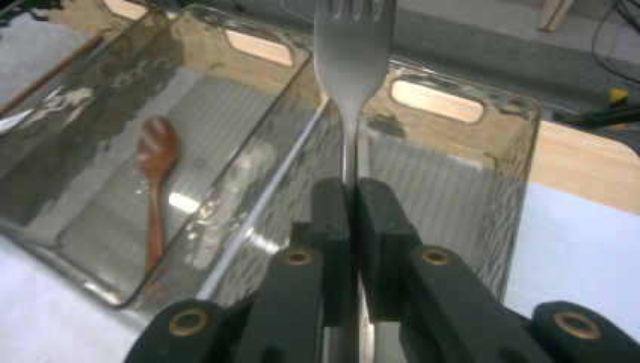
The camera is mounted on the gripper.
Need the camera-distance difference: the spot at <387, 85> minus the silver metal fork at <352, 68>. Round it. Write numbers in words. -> Twenty-two centimetres
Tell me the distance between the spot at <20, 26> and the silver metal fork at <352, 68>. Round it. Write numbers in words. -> Fifty-one centimetres
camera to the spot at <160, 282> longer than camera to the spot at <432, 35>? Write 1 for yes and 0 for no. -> 0
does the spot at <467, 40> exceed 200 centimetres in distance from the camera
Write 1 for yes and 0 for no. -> 0
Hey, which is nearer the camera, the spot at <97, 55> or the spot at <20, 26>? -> The spot at <97, 55>
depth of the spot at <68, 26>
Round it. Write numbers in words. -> Forty-two centimetres
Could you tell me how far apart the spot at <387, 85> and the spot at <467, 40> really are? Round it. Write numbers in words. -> One hundred twenty-five centimetres
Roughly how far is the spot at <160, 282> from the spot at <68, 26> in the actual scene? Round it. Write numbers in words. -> Forty centimetres
